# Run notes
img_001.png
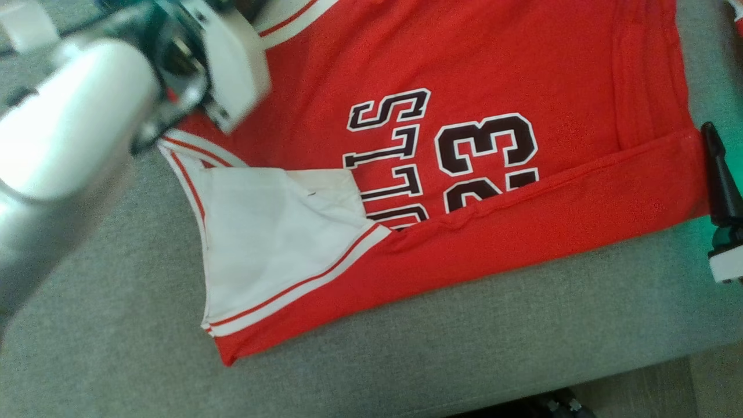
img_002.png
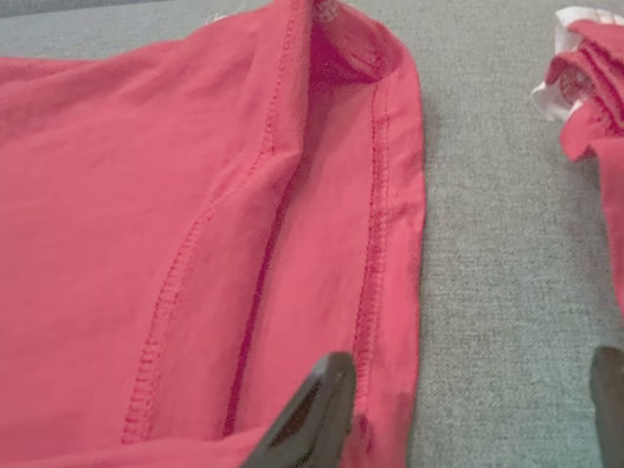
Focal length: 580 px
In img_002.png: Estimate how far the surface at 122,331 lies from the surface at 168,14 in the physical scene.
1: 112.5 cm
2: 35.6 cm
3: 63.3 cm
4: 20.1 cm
4

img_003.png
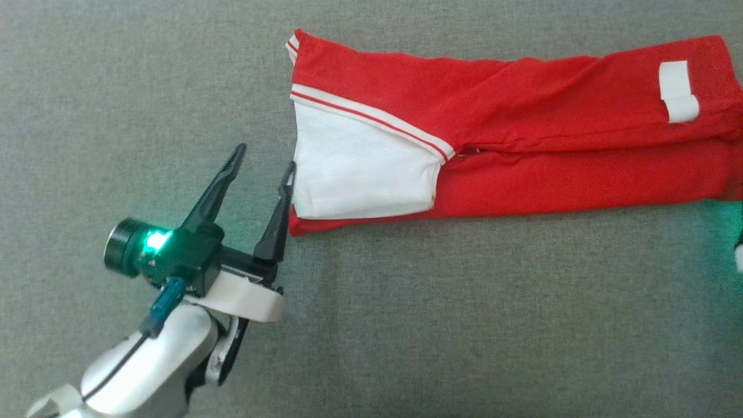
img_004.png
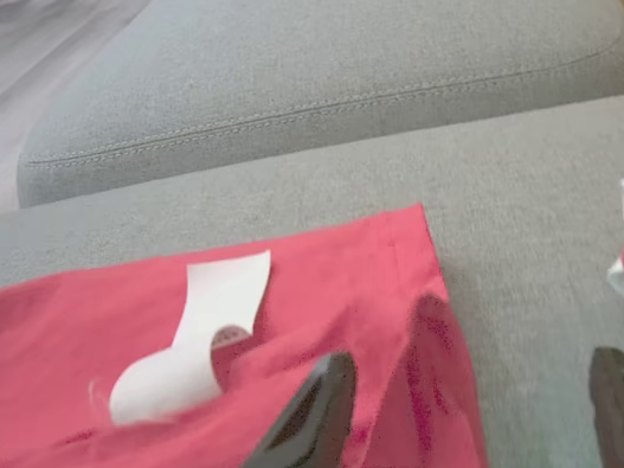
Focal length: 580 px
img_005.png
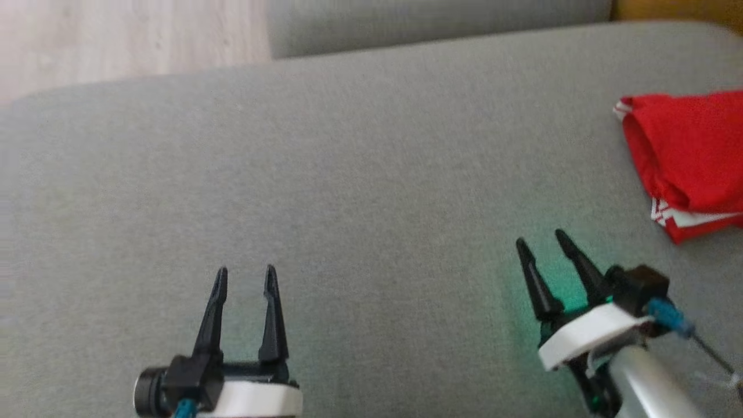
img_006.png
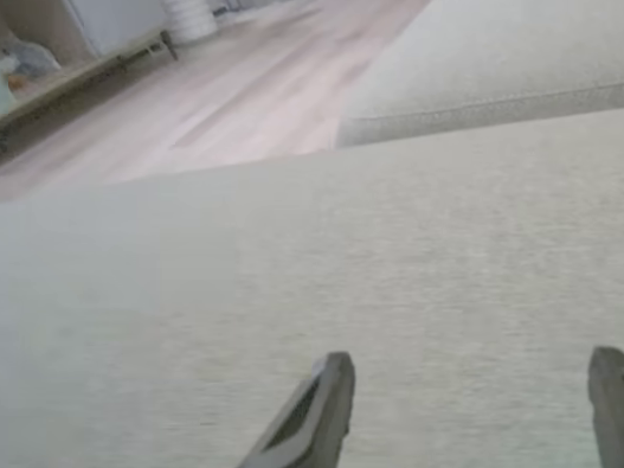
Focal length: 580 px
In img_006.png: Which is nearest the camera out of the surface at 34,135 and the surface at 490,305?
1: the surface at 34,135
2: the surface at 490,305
2

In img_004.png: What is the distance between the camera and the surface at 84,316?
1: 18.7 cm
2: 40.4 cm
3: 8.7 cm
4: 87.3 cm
1

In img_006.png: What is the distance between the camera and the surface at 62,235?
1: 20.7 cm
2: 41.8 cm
2

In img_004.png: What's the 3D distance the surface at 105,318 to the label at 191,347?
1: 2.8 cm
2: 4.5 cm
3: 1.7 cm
2

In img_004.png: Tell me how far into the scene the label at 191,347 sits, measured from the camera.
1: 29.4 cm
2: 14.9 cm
2

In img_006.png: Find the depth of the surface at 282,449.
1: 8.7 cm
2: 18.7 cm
1

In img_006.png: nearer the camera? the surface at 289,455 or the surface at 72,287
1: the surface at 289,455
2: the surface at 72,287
1

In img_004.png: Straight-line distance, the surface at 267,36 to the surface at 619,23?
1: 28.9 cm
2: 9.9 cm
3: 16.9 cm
1

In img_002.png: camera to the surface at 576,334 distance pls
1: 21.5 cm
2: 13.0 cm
2

